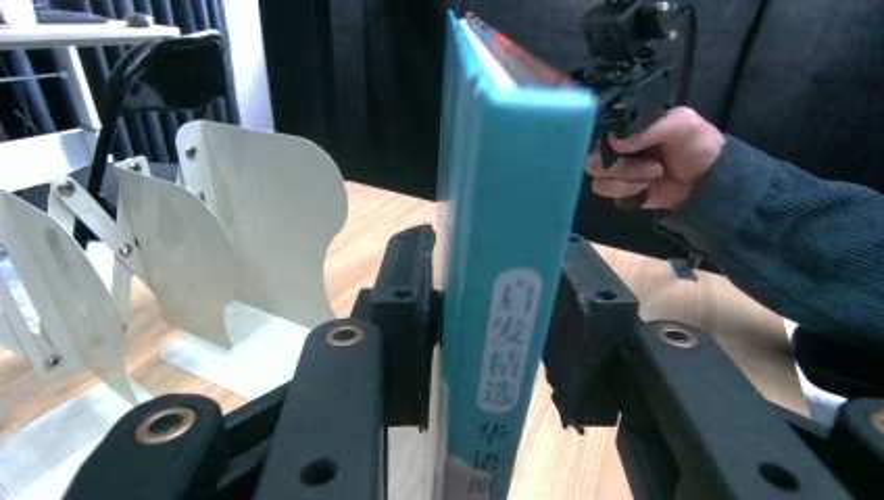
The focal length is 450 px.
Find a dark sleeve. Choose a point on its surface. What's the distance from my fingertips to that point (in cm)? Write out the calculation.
Where the fingertips would meet: at (483, 276), depth ≈ 11.2 cm
Dark sleeve: at (784, 226), depth ≈ 34.7 cm
Forward = object depth − fingertip depth = 34.7 − 11.2 = 23.5 cm
Right of the fingertips ≈ 25.7 cm
Down from the fingertips ≈ -2.5 cm
Straight-line distance = √(forward² + right² + down²) = √(23.5² + 25.7² + (-2.5)²) = 34.9 cm
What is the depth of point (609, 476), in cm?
28.6
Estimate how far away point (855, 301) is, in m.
0.339
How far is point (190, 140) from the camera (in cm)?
34.3
